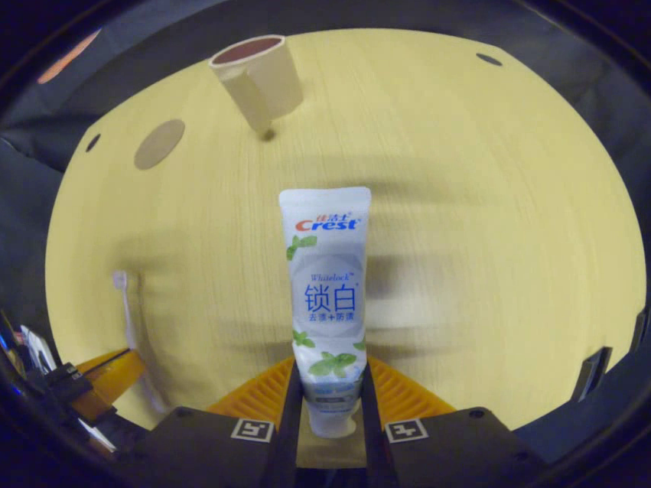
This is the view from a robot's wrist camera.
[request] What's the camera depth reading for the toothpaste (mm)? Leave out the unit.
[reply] 112
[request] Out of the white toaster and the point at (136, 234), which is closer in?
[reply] not in the image
